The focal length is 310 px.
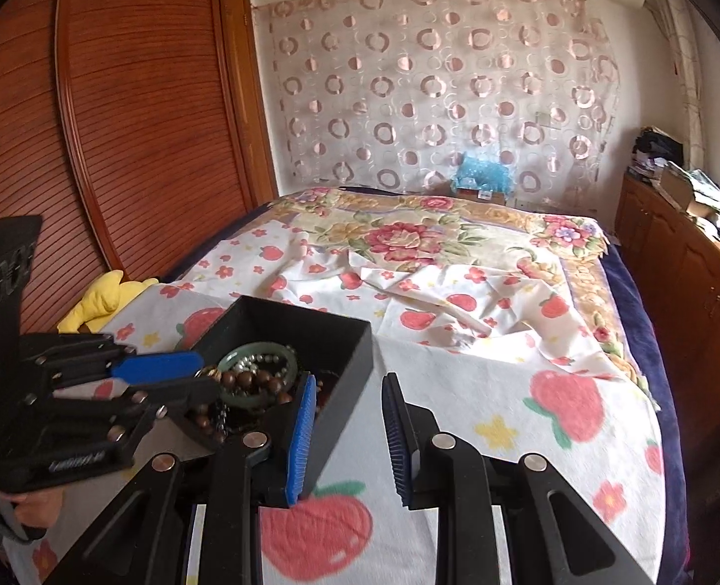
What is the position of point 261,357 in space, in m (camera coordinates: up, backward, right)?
(-0.059, -0.263, -0.089)

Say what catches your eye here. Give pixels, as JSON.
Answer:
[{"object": "green bangle", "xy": [259, 365]}]

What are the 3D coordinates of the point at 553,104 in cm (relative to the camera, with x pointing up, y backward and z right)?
(111.2, -126.5, 113.6)

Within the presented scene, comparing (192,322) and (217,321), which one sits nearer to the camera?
(217,321)

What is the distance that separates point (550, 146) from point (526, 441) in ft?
6.223

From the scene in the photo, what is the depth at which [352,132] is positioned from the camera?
1851 millimetres

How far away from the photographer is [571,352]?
469 millimetres

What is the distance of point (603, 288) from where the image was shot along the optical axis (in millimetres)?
731

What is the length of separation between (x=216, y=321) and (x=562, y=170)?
1989 mm

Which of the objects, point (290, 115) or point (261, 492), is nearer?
point (261, 492)

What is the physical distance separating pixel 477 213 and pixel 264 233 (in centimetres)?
82.8

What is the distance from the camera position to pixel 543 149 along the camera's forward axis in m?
1.461

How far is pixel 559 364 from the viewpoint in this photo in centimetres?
45.3

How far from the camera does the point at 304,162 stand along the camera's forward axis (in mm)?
2092

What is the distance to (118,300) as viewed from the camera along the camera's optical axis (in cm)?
52.2

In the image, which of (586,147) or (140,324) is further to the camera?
(586,147)

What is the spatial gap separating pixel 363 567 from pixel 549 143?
2.027 m

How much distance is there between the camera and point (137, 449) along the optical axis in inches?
7.53
